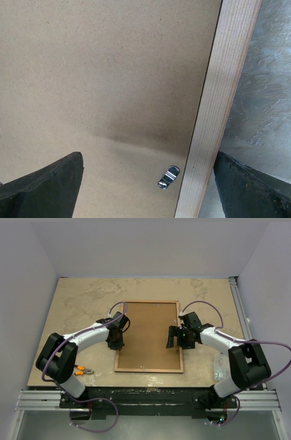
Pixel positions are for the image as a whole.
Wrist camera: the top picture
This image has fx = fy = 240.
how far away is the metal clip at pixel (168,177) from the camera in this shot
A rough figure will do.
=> Roughly 16 centimeters.
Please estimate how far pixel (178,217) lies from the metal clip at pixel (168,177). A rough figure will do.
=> Roughly 3 centimeters.
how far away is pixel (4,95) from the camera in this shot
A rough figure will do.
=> Roughly 20 centimeters.
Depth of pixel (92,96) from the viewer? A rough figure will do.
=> Roughly 16 centimeters.
